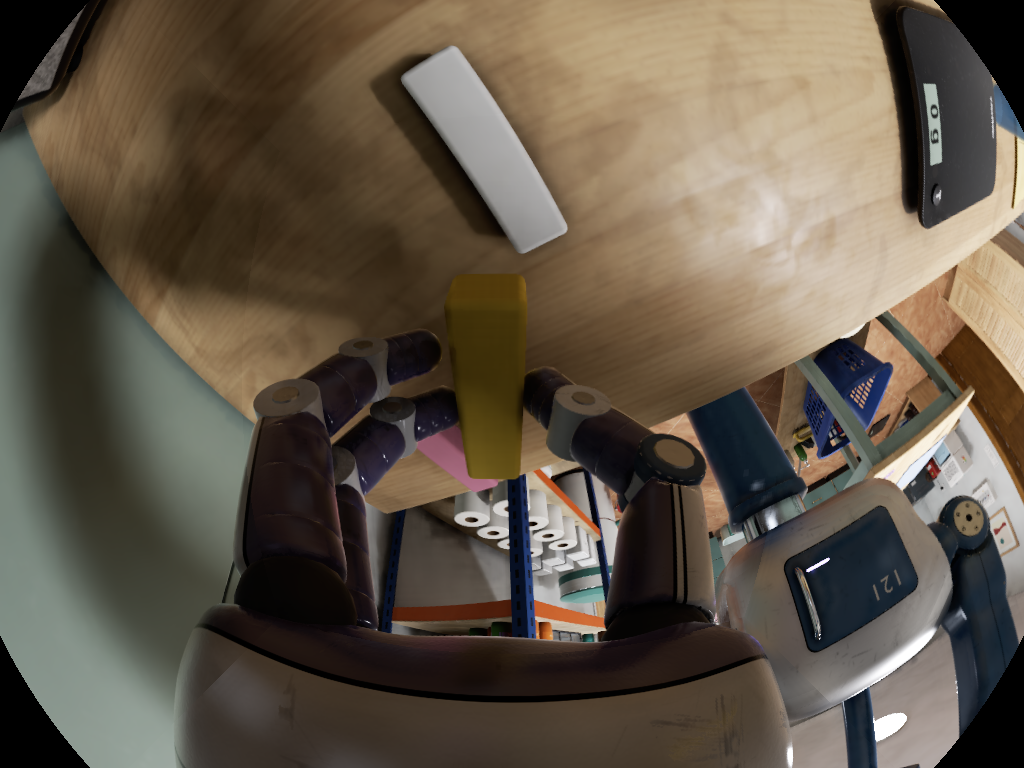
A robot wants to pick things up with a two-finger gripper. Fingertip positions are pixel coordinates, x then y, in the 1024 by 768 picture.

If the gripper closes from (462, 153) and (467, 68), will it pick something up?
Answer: No

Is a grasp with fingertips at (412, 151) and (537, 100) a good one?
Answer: Yes

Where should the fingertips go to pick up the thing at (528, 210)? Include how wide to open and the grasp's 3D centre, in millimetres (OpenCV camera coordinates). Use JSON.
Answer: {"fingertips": [[442, 176], [540, 122]], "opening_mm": 47, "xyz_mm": [-9, -96, 118]}

